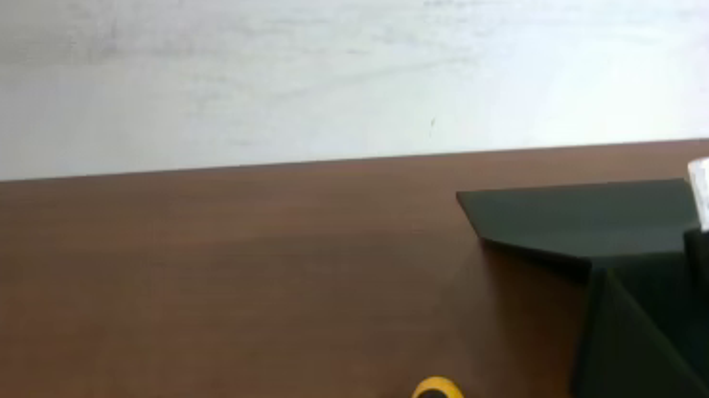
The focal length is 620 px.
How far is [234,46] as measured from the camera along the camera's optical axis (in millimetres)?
566

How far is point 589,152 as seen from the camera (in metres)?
0.641

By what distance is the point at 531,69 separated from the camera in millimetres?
615

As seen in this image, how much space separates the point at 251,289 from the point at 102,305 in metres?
0.103

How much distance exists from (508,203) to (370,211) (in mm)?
118

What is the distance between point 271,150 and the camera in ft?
2.017

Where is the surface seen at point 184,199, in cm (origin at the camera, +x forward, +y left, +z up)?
(55.4, 15.4, -0.1)

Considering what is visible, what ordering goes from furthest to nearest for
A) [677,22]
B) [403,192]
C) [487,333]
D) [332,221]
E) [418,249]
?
1. [677,22]
2. [403,192]
3. [332,221]
4. [418,249]
5. [487,333]

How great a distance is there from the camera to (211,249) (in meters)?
0.475

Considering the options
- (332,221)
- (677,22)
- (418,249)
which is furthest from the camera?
(677,22)

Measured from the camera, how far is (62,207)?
0.539 meters

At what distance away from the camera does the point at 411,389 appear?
0.343m

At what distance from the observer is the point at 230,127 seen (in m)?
0.599

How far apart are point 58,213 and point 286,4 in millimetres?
273

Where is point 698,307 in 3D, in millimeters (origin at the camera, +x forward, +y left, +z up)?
(322, -171, -55)

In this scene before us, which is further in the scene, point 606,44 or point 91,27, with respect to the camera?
point 606,44

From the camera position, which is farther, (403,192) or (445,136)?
(445,136)

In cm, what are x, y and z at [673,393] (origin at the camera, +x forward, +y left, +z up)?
(25.2, -12.6, -7.8)

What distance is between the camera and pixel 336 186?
1.897ft

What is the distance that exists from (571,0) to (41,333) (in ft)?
1.709

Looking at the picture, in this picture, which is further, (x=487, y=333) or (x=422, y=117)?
(x=422, y=117)

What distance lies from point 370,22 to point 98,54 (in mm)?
246

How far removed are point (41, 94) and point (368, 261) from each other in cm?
34.6
